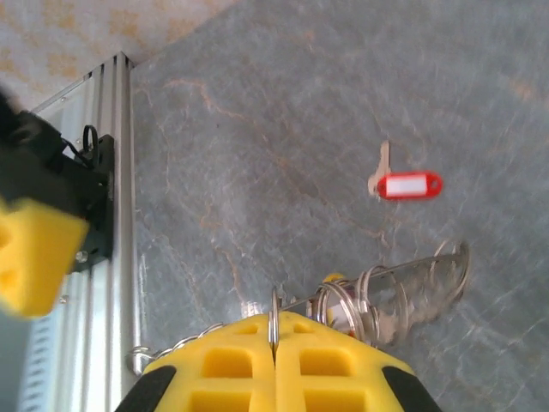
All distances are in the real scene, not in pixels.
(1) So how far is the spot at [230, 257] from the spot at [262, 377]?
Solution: 25.5 cm
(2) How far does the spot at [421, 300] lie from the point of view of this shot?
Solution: 22.7 cm
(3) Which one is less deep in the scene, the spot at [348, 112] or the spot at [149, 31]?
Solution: the spot at [348, 112]
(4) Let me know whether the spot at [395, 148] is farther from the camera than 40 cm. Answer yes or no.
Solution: no
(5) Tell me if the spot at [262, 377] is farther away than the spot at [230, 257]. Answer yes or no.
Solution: no
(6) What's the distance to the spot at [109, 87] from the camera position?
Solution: 56.0 cm
